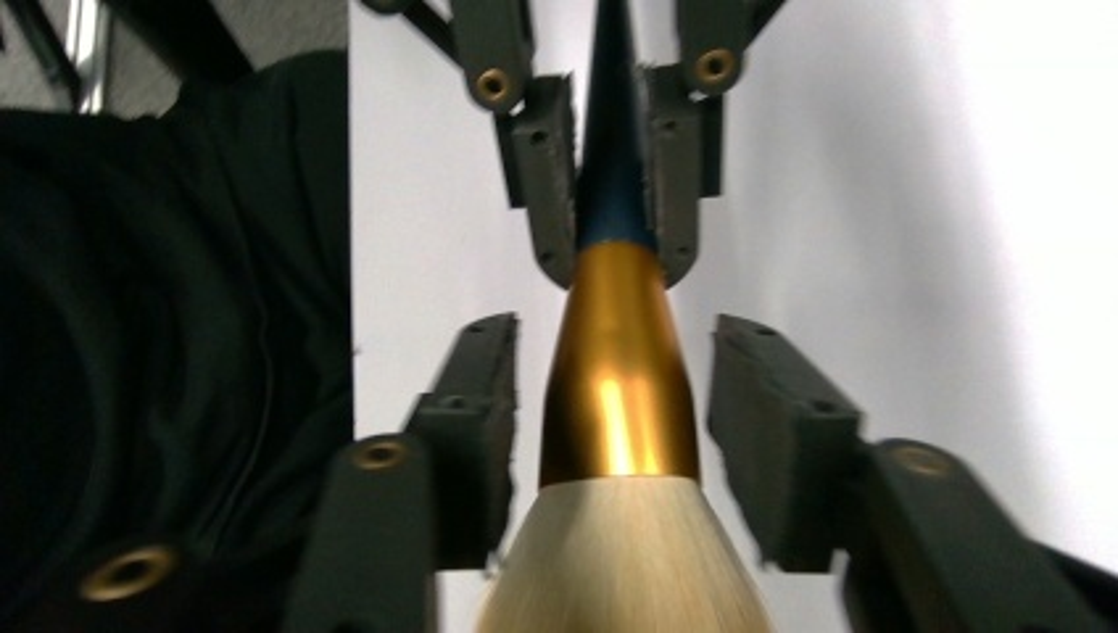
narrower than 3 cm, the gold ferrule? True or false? true
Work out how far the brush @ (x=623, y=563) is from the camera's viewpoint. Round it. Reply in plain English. The range from the camera to the brush @ (x=623, y=563) is 6 cm.
